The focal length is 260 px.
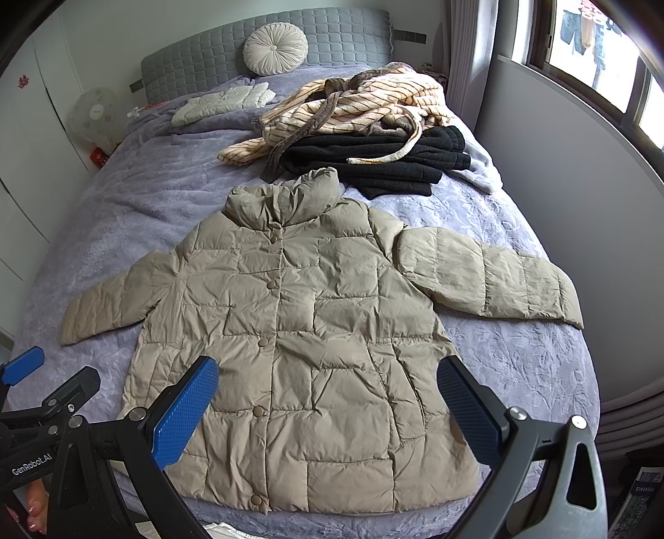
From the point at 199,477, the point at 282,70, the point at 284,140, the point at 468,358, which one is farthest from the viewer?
the point at 282,70

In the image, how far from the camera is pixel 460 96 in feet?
3.620

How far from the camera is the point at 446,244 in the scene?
1.501 feet

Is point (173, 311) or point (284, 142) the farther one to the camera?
point (284, 142)

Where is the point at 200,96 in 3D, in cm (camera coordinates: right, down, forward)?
(-72.8, -99.5, 109.3)

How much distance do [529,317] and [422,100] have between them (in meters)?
0.629

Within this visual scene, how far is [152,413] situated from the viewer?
63mm

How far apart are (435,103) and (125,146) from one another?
1.555 m

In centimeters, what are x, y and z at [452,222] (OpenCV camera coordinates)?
(26.0, -10.4, 51.9)

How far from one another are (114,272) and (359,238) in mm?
628

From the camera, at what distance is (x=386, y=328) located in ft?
1.219

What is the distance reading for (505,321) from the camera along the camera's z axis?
38.5cm

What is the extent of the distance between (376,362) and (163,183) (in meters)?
0.855

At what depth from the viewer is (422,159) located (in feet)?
1.886

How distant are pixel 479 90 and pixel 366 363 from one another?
151.5 cm

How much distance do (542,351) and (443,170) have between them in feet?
1.694

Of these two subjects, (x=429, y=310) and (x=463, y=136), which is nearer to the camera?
(x=429, y=310)

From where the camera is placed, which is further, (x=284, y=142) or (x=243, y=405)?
(x=284, y=142)

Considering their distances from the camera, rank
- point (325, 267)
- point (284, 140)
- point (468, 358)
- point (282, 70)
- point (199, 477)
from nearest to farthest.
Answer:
1. point (199, 477)
2. point (468, 358)
3. point (325, 267)
4. point (284, 140)
5. point (282, 70)

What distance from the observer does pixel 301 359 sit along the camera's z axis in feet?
1.120

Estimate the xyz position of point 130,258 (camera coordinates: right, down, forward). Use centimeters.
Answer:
(-52.6, -3.7, 53.5)

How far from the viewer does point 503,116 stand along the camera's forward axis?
98.5 cm

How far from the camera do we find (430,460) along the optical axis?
23.8cm
